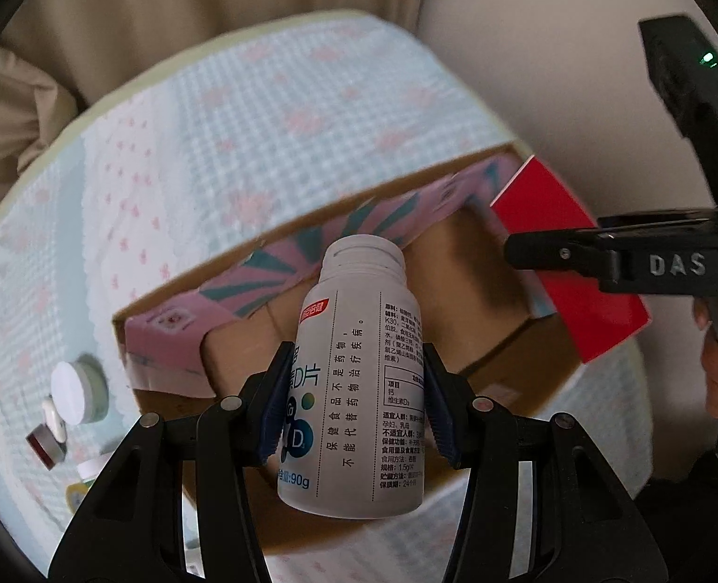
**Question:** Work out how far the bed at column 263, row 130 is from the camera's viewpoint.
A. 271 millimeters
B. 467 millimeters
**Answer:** A. 271 millimeters

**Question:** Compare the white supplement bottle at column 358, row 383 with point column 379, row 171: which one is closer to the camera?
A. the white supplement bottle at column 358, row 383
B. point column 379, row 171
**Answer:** A. the white supplement bottle at column 358, row 383

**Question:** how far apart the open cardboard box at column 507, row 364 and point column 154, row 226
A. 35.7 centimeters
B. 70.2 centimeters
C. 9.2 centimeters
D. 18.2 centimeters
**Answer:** A. 35.7 centimeters

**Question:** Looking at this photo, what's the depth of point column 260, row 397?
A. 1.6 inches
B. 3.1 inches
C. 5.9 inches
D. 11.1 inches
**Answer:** B. 3.1 inches

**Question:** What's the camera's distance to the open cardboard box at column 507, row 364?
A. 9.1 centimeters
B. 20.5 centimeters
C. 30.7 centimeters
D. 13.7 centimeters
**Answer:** B. 20.5 centimeters

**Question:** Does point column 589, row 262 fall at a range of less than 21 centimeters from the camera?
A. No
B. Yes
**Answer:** B. Yes

